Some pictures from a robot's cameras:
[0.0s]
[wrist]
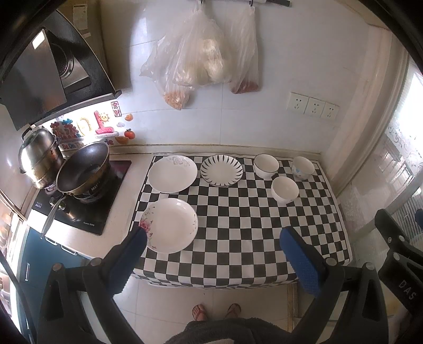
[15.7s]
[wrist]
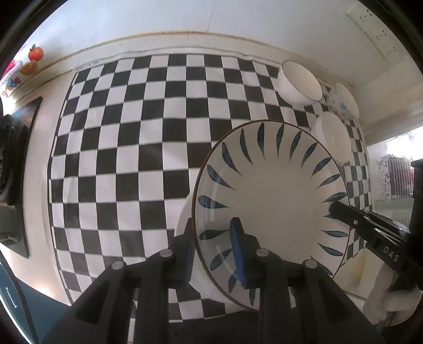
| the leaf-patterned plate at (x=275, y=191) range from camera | 197 millimetres |
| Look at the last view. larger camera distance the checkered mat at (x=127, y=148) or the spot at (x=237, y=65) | The spot at (x=237, y=65) |
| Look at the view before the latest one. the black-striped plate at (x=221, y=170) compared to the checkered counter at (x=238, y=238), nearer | The checkered counter |
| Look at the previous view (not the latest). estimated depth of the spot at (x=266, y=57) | 388 millimetres |
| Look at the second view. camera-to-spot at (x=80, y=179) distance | 192 millimetres |
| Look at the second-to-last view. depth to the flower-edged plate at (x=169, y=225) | 466 millimetres |
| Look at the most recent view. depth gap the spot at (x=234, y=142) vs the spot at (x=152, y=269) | 101 millimetres |
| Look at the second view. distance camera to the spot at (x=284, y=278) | 58 millimetres |
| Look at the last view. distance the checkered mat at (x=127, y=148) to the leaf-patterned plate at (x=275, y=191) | 219 millimetres |
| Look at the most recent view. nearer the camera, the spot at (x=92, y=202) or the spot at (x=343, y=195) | The spot at (x=343, y=195) |
